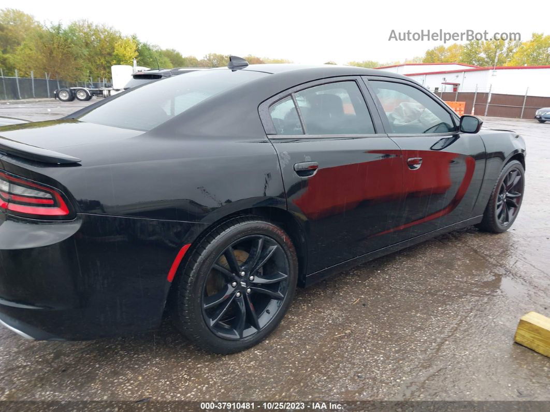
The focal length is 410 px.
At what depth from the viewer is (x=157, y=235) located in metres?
1.77

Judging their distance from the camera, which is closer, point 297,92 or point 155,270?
point 155,270

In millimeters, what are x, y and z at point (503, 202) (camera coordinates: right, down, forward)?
(2227, -35, 3949)

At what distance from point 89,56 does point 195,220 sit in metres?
57.6

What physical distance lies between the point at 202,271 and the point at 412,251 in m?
2.30

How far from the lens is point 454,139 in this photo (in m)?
3.21

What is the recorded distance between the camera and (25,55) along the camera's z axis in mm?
41062

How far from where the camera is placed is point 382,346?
7.42 feet

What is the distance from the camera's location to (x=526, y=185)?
6.30 meters

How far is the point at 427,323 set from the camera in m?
2.49

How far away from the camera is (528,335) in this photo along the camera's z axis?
2.23m

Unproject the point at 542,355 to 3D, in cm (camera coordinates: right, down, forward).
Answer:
(146, 81, 221)

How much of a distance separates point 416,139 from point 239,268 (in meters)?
1.66

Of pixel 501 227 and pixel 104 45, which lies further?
pixel 104 45

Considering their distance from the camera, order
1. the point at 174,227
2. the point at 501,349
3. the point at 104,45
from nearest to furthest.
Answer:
the point at 174,227
the point at 501,349
the point at 104,45

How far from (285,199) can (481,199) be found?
7.57 ft

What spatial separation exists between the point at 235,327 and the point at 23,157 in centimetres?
128

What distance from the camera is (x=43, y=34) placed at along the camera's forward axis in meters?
41.5

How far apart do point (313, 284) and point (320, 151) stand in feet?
2.93

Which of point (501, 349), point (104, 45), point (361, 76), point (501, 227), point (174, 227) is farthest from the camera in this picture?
point (104, 45)

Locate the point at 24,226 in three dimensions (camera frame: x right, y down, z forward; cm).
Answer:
(-101, 8, 163)

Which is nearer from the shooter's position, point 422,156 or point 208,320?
point 208,320

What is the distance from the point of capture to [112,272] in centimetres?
173
